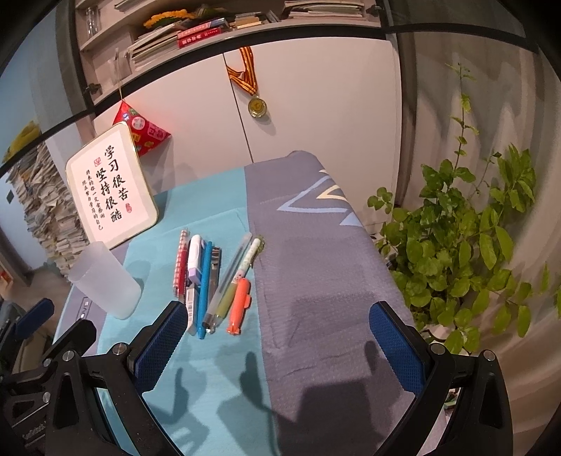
Tell me the depth offset from pixel (385,398) to pixel (213,228).
(1) 11 cm (2) 85 cm (3) 21 cm (4) 42 cm
Answer: 3
Tell me the depth offset from pixel (218,270) to pixel (320,135).
(1) 36 cm (2) 21 cm
Answer: 1
Tell me the depth offset from pixel (290,255) to pixel (445,117).
(1) 18 cm (2) 10 cm
Answer: 1
